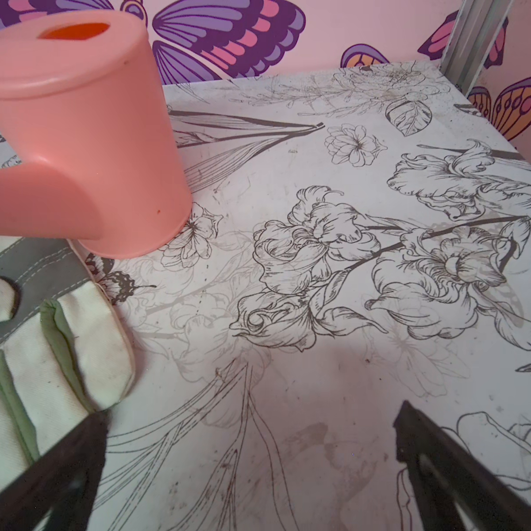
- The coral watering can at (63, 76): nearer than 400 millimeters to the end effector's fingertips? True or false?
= true
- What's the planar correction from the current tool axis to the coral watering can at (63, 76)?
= left: 83 millimeters, then up: 96 millimeters
